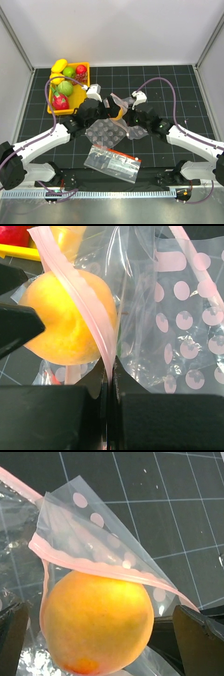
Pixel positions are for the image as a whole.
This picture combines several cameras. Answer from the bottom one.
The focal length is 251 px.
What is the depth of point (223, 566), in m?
0.536
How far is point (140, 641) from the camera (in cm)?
16.5
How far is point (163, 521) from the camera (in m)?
0.471
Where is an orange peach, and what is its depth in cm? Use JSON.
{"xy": [96, 621], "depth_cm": 15.0}
